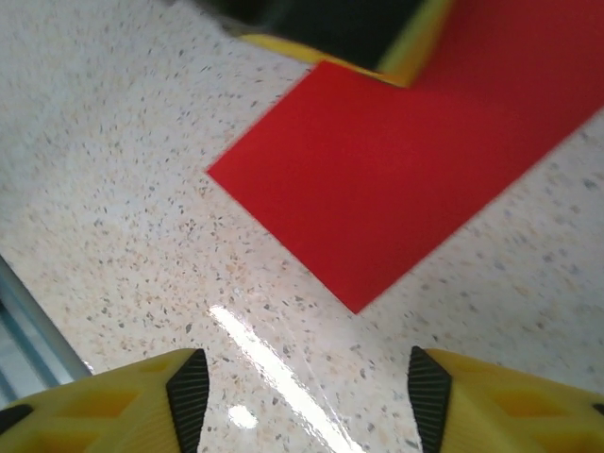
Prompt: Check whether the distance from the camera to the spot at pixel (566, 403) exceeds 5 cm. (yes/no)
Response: yes

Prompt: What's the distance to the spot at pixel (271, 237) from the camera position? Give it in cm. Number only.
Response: 19.5

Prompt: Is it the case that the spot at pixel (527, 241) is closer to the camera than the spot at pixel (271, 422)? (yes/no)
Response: yes

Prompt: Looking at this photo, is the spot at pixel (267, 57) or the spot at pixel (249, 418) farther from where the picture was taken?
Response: spot at pixel (267, 57)

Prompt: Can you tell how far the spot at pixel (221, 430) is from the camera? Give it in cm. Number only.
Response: 18.6

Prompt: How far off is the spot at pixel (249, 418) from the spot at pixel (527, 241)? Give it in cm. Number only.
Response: 15.2

